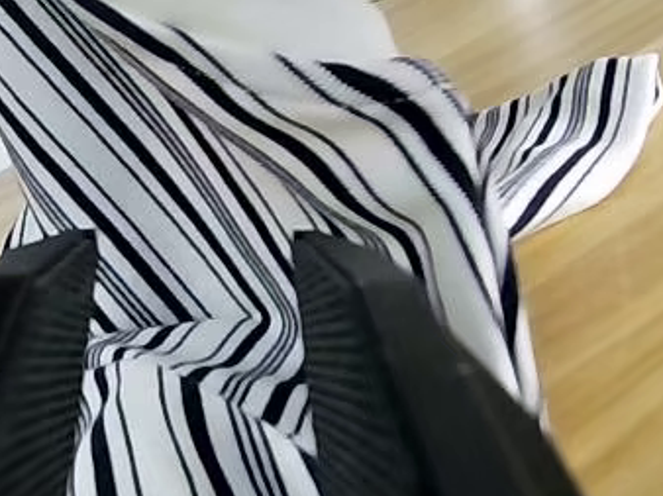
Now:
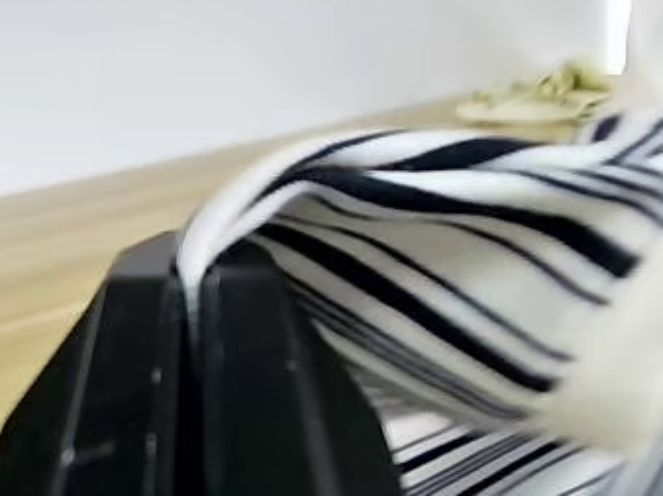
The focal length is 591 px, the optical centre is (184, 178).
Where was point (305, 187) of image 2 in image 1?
moved
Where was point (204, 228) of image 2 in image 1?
moved
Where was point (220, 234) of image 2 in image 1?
moved
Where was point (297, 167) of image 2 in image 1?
moved
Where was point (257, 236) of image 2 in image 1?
on the gripper
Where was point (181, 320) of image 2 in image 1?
on the gripper
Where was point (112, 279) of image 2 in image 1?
on the gripper
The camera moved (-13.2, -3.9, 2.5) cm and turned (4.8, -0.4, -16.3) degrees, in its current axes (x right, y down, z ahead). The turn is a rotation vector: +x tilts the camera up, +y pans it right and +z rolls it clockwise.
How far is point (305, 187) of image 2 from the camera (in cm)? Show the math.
Match in image 1: it moved, so can't triangulate
Depth ≈ 8.5 cm
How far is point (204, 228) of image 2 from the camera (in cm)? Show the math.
Match in image 1: it moved, so can't triangulate
Depth ≈ 8.0 cm
